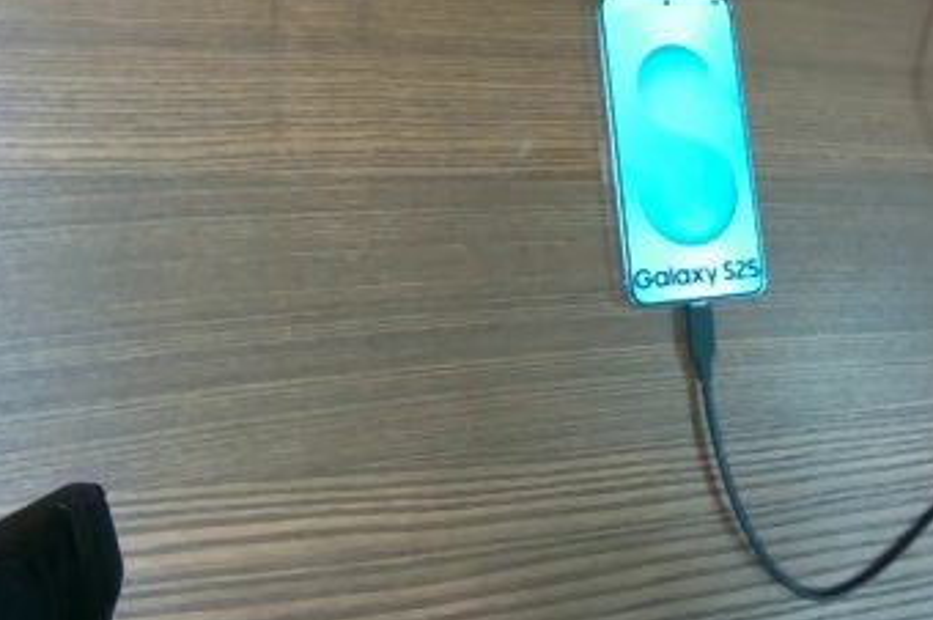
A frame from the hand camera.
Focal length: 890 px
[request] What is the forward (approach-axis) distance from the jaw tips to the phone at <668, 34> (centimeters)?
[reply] About 34.3 centimeters, forward only.
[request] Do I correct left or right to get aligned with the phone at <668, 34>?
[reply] For the phone at <668, 34>, it's right.
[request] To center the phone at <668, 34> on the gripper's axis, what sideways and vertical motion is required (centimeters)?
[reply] Go 5.2 centimeters to the right and 3.5 centimeters down.
